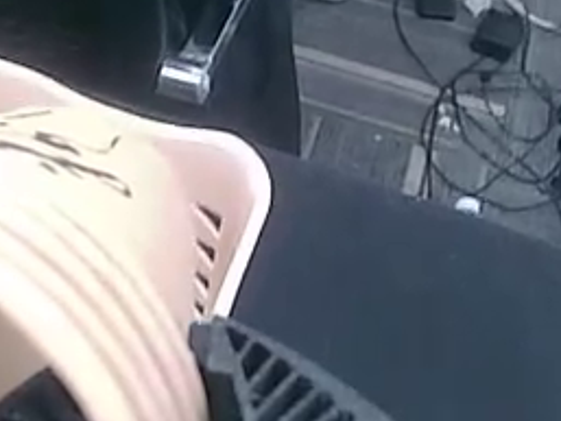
- The spot at pixel column 551, row 291 — depth? Tell me briefly.
- Looks like 41.8 centimeters.
- Estimate the camera's range to the spot at pixel column 391, row 99. Tell me briefly.
- 100.2 centimeters from the camera.
- camera distance: the spot at pixel column 228, row 376 less than the spot at pixel column 341, row 199?
- Yes.
- How far away from the viewer does the spot at pixel column 134, row 11 sit? Answer in a sentence.
- I'd say 48.2 centimeters.
